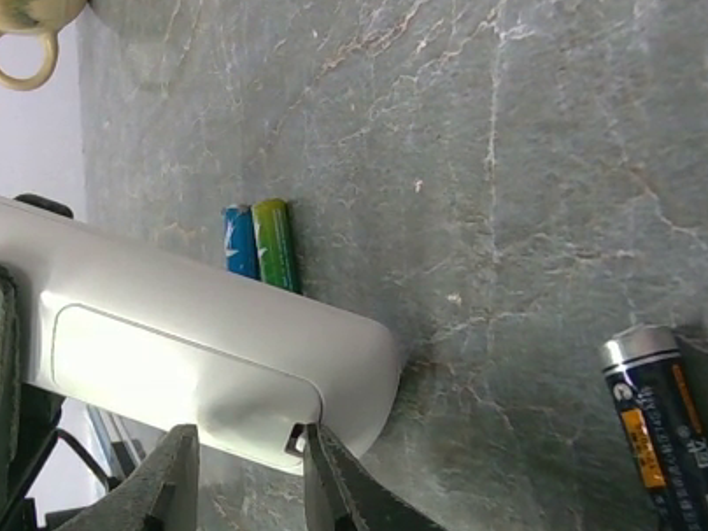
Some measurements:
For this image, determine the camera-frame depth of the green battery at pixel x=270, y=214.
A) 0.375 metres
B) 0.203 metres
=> B
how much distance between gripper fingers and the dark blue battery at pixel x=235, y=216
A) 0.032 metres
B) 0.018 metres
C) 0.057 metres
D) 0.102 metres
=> D
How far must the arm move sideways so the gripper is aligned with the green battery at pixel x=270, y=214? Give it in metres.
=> 0.007 metres to the right.
